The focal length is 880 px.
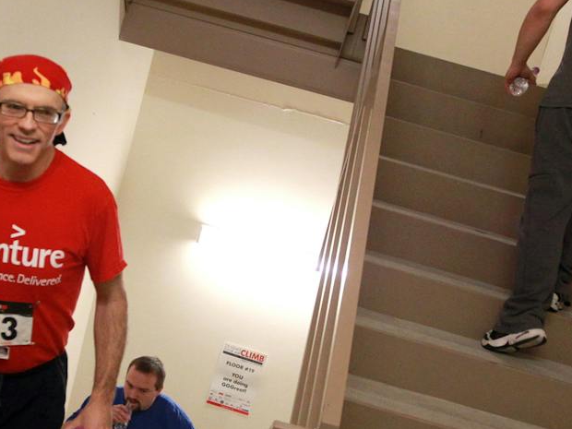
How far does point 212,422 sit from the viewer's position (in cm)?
608

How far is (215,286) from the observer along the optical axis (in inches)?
243

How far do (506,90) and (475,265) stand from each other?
34.5 inches

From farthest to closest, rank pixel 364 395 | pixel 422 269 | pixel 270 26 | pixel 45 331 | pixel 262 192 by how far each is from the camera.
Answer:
1. pixel 262 192
2. pixel 270 26
3. pixel 422 269
4. pixel 364 395
5. pixel 45 331

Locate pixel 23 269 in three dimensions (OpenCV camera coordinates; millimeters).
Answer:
(-675, 140, 2210)

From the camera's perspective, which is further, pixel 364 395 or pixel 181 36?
pixel 181 36

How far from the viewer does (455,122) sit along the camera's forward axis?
4.29 m

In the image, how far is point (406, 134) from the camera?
13.3ft

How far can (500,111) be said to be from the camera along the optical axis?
4302mm

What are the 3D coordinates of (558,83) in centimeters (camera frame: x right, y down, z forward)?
(94, -45, 327)

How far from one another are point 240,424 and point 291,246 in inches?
51.3

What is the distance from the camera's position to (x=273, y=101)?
623cm

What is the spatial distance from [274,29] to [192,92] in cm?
170

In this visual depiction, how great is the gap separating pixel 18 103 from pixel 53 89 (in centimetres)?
10

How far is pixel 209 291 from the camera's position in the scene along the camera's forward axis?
616 cm

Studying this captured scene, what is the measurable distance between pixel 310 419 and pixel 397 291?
119 cm

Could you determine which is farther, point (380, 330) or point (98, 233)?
point (380, 330)

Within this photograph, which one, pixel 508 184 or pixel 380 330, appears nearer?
pixel 380 330

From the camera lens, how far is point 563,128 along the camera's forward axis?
10.5 ft

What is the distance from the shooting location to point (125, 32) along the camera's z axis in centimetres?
473

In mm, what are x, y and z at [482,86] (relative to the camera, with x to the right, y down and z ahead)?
(956, -620, 4594)

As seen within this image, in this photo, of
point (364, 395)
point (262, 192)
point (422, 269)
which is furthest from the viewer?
point (262, 192)

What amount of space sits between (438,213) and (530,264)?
0.73m
